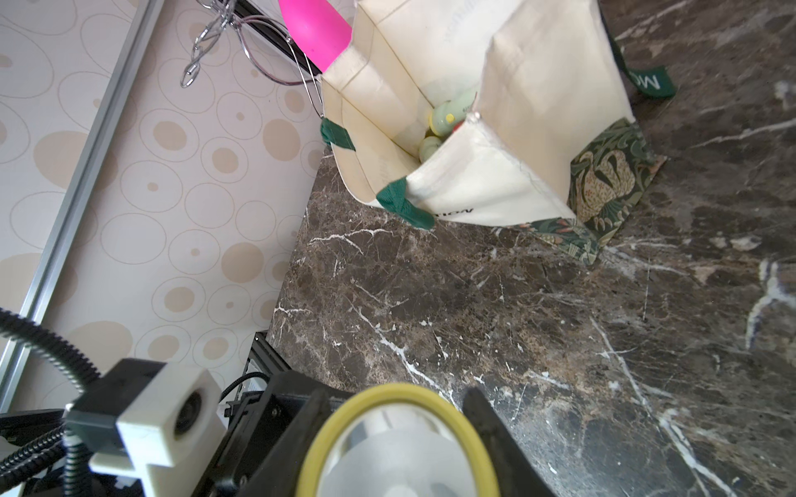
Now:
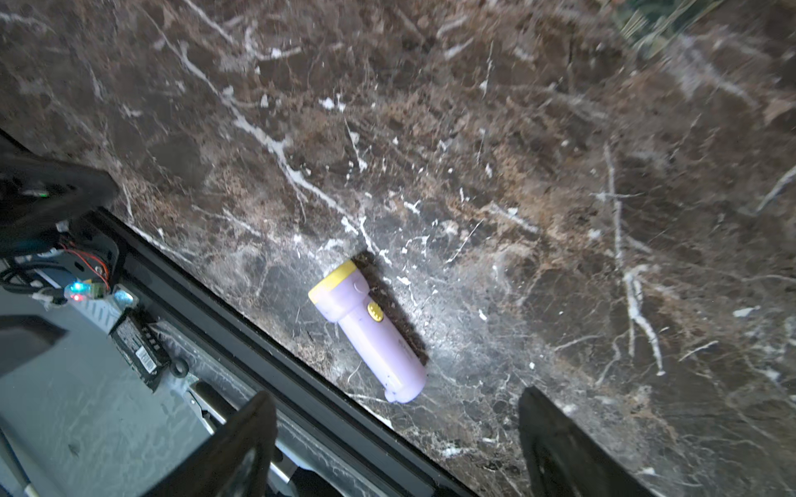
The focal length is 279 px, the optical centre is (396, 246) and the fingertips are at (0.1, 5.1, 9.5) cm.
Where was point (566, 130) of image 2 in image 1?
[560, 314]
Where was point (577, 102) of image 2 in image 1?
[560, 296]
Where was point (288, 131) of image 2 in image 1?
[406, 341]
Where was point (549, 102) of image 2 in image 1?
[543, 299]
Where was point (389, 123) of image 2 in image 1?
[456, 328]
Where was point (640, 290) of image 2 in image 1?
[683, 436]
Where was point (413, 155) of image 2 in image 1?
[472, 344]
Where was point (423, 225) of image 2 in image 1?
[489, 392]
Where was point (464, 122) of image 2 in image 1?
[496, 320]
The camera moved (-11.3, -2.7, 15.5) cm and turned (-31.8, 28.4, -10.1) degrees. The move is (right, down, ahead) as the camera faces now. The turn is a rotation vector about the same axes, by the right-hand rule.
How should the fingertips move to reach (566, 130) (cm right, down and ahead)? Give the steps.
Match in image 1: (560, 314)
Lens distortion: small
Corrected for the turn = (560, 314) rotated by (31.8, -28.4, 10.1) degrees = (405, 167)
Shift in x = 405 - 566 = -161 px
Pixels from centre = 405 - 396 = 9 px
Depth = (focal length · move right - pixels from centre · move ahead) / shift = (279 · (-11.3) - 9 · 15.5) / (-161) = (-3152.7 - 139.5) / (-161) = -3292.2 / (-161) = 20.4 cm
Right of the camera ≈ 12.5 cm
Down from the camera ≈ -7.9 cm
Offset = (right, down, depth) - fingertips = (12.5, -7.9, 20.4) - (0.1, 5.1, 9.5) = (12.4, -13.0, 10.9) cm
Is that point where the fingertips would close? no
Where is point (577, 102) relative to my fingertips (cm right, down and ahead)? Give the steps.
Match in image 1: (560, 296)
Lens distortion: small
Corrected for the turn = (560, 296) rotated by (31.8, -28.4, 10.1) degrees = (410, 151)
Shift in x = 410 - 577 = -167 px
Pixels from centre = 410 - 396 = 14 px
Depth = (focal length · move right - pixels from centre · move ahead) / shift = (279 · (-11.3) - 14 · 15.5) / (-167) = (-3152.7 - 217) / (-167) = -3369.7 / (-167) = 20.2 cm
Right of the camera ≈ 13.2 cm
Down from the camera ≈ -9.7 cm
Offset = (right, down, depth) - fingertips = (13.2, -9.7, 20.2) - (0.1, 5.1, 9.5) = (13.1, -14.8, 10.7) cm
Is that point where the fingertips would close? no
